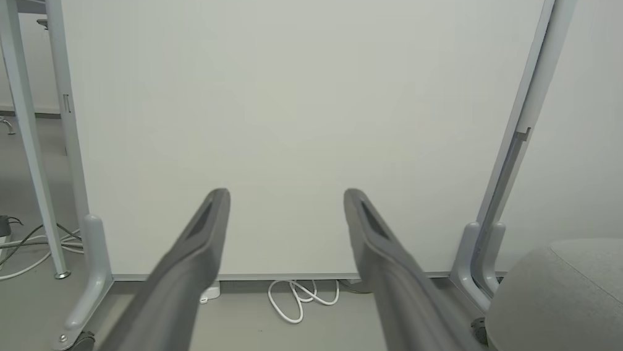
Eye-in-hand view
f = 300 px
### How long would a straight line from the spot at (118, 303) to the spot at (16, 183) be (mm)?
about 1117 millimeters

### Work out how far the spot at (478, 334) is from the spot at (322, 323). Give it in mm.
about 377 millimeters

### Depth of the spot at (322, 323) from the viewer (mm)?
about 748 millimeters

